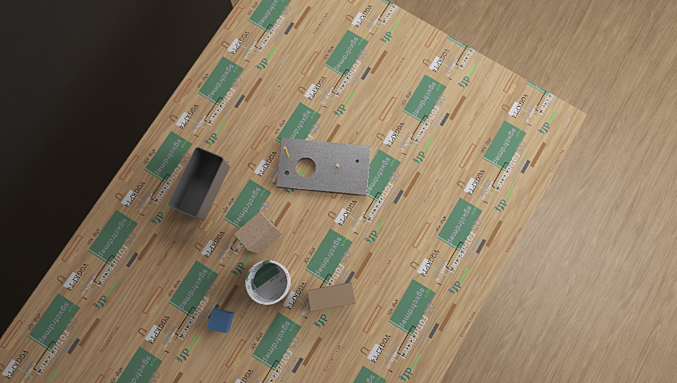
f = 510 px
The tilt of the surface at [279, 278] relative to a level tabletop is 0 deg.
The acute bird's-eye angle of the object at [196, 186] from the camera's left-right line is 67 deg.
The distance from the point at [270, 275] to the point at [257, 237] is 14.7 centimetres.
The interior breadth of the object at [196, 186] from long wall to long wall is 4.7 centimetres.
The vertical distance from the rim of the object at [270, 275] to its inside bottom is 5.0 centimetres.
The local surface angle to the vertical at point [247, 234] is 90 deg.
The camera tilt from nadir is 10 deg.
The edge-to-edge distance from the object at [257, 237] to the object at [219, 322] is 10.3 centimetres.
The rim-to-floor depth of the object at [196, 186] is 5.1 centimetres.
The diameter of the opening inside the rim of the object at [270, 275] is 6.2 centimetres.
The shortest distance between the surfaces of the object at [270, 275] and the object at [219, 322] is 4.3 centimetres.
